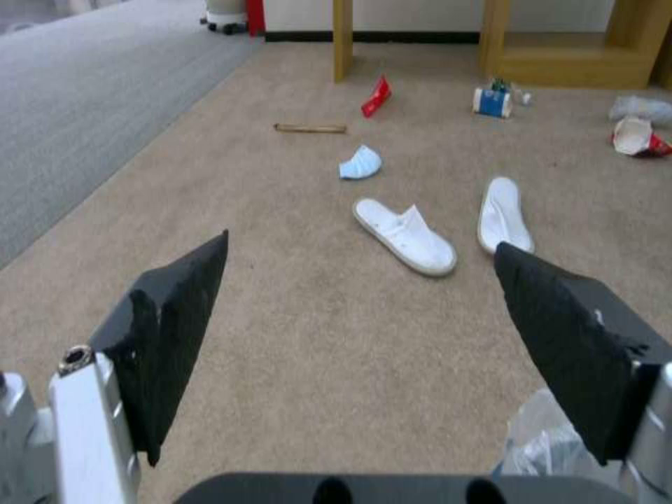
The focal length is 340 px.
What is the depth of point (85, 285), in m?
0.69
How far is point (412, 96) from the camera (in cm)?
134.7
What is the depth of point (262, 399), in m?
0.52
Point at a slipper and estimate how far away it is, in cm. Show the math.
Location: (404, 233)
Edges: (370, 198), (449, 271)
Size in the image = √((449 - 370)² + (271 - 198)²) = 108 px
Actual size ≈ 23.9 cm
Distance from the camera = focal length × actual size / size in the image = 340 × 23.9 / 108 = 75.2 cm
